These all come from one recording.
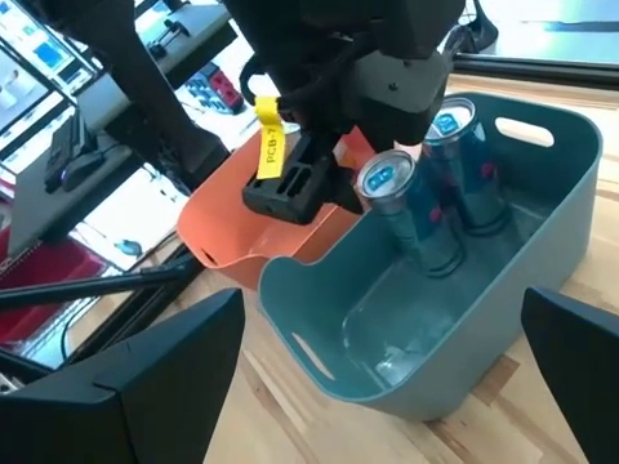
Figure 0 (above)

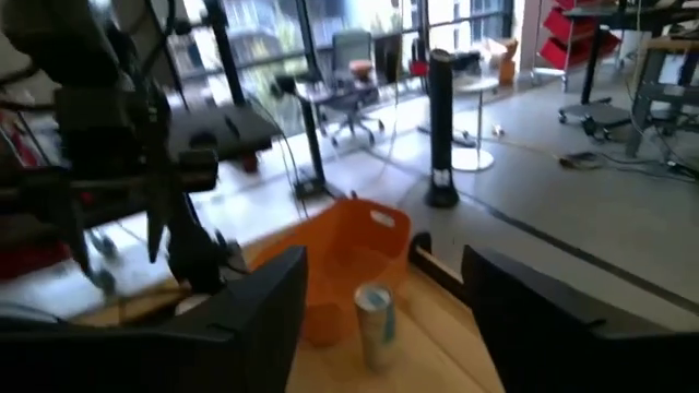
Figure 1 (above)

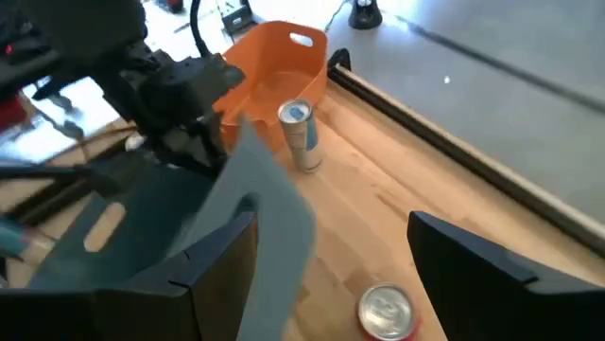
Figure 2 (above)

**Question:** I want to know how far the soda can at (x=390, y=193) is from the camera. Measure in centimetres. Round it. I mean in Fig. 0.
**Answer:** 33

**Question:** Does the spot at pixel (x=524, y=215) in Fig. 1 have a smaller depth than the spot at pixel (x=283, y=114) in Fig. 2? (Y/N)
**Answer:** N

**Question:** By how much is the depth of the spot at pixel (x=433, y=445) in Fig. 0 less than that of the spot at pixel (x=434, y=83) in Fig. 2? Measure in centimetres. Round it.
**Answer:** 148

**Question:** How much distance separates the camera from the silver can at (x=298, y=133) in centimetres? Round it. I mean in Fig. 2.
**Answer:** 47

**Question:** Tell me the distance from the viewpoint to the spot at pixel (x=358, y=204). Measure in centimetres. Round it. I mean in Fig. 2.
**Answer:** 51

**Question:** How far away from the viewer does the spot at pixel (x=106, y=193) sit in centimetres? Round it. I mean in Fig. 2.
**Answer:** 25

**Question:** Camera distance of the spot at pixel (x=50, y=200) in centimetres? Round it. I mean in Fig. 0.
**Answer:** 121

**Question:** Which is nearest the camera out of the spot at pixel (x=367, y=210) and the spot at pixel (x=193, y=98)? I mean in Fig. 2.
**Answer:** spot at pixel (x=193, y=98)

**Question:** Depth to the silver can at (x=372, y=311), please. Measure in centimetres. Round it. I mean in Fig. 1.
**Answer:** 46

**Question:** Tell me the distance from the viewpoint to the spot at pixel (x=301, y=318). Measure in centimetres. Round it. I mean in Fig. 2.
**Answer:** 42

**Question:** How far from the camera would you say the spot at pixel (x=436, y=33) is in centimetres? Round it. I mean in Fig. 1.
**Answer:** 419

